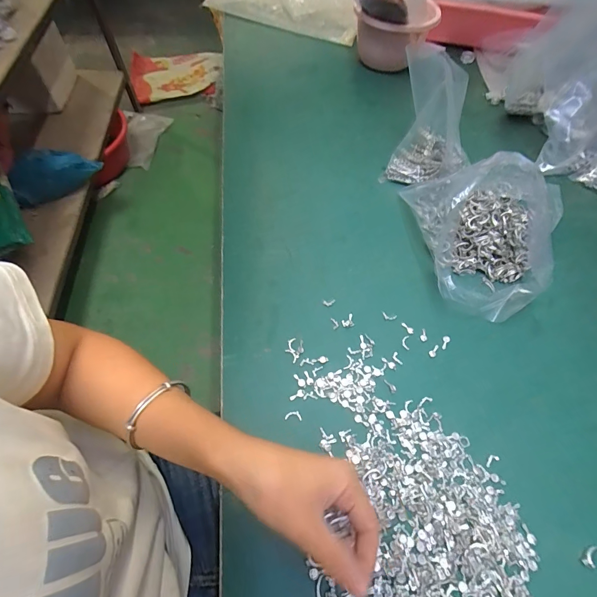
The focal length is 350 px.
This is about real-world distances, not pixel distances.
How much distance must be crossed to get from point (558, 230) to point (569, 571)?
0.37m

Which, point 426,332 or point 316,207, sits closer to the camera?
point 426,332

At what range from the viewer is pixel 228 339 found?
0.37 m

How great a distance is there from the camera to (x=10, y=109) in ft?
4.07

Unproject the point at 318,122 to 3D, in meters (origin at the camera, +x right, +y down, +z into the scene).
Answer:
(0.030, -0.269, 0.540)

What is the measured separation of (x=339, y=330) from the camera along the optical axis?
385mm

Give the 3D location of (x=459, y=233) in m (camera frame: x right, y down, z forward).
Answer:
(0.198, -0.080, 0.432)

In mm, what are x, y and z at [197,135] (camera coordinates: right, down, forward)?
(-447, -726, 1564)

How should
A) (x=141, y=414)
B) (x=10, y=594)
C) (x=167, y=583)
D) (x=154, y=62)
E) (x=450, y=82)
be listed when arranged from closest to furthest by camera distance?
(x=10, y=594), (x=141, y=414), (x=167, y=583), (x=450, y=82), (x=154, y=62)

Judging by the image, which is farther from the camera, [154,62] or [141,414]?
[154,62]

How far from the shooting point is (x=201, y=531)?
1.203 feet

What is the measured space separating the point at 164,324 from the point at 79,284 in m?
0.34

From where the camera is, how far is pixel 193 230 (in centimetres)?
134.8

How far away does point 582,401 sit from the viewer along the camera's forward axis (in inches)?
13.98

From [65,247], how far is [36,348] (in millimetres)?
1060

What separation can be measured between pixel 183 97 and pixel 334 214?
1.55 metres

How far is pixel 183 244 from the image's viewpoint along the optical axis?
52.31 inches

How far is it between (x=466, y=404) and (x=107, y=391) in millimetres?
332

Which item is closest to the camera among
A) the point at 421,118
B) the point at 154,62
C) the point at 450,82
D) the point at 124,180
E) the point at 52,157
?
the point at 450,82

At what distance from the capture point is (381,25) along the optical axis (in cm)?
56.2

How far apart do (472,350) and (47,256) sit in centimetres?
123.8

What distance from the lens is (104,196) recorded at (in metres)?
1.41

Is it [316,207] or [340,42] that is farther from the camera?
[340,42]
